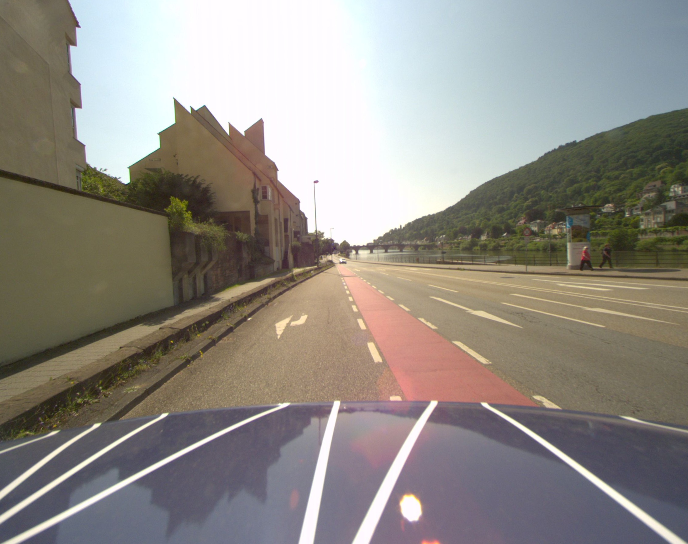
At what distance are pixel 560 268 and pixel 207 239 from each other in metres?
24.5

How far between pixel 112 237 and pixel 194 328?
9.99 ft

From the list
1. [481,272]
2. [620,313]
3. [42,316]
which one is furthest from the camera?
[481,272]

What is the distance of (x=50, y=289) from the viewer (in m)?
4.82

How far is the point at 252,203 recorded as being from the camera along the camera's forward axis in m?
24.6

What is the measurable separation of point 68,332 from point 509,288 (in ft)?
50.9

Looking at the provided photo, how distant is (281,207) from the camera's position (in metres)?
35.1

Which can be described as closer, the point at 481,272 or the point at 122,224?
the point at 122,224

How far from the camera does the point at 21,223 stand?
4.32 meters

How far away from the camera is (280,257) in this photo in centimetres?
3225

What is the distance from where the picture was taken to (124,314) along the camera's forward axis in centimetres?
677

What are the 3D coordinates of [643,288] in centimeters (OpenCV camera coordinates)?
(1307, 67, 1291)

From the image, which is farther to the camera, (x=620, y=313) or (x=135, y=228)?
(x=620, y=313)

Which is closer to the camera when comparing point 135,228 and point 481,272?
point 135,228

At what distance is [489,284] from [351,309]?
32.2 feet

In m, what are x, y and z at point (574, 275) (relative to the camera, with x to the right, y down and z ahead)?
(13.99, 0.21, 17.89)

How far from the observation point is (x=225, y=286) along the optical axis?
49.0 feet

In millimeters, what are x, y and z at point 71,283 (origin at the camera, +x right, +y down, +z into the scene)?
(-5099, 200, 5249)

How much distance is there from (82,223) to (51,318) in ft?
6.19

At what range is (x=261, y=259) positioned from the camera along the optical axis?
24.5 m

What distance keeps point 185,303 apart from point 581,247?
23741mm

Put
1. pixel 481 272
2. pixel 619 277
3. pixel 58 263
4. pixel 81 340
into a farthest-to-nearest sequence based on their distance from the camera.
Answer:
pixel 481 272 → pixel 619 277 → pixel 81 340 → pixel 58 263

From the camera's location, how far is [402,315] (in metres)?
8.12
